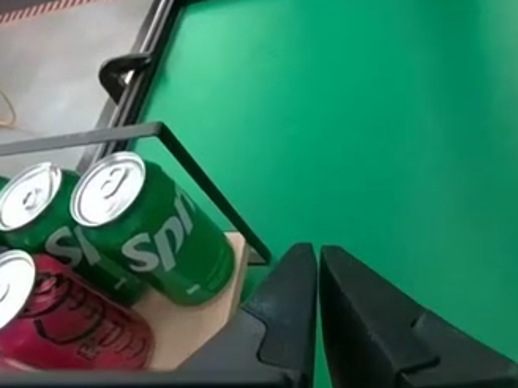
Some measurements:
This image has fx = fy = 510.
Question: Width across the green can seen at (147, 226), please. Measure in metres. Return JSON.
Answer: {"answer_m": 0.056}

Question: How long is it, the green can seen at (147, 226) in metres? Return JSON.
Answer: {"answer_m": 0.128}

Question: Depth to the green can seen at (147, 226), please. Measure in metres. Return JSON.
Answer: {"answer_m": 0.306}

